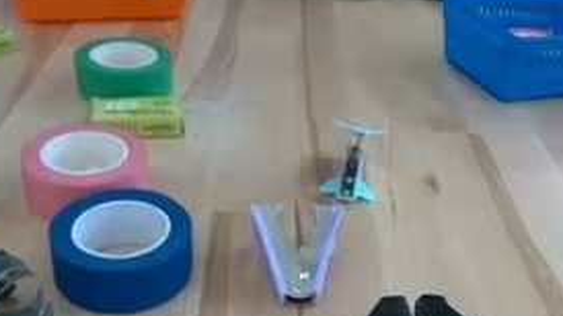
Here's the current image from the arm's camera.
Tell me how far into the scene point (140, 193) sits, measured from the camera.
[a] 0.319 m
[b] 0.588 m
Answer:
[a] 0.319 m
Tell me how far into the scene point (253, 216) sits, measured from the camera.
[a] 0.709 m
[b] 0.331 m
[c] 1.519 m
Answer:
[b] 0.331 m
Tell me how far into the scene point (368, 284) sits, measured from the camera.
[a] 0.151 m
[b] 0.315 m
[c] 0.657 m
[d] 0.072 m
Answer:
[b] 0.315 m
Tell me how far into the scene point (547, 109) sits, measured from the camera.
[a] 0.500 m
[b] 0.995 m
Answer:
[a] 0.500 m
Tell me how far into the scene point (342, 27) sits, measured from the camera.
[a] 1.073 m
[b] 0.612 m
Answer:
[b] 0.612 m
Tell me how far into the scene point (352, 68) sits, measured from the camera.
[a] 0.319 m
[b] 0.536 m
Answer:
[b] 0.536 m
